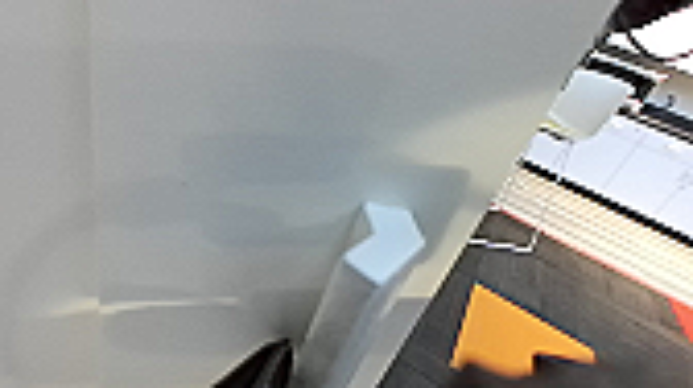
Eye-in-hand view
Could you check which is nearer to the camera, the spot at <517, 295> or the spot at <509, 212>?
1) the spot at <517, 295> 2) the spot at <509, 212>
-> 1) the spot at <517, 295>
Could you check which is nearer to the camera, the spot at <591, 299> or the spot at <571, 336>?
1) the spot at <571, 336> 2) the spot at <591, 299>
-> 1) the spot at <571, 336>
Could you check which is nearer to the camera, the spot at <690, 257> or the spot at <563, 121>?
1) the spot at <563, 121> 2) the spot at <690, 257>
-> 1) the spot at <563, 121>
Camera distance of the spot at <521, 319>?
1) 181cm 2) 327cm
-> 1) 181cm
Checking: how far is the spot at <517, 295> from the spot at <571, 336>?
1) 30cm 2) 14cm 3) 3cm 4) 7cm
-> 1) 30cm
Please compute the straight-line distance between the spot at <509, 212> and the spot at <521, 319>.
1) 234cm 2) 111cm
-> 2) 111cm
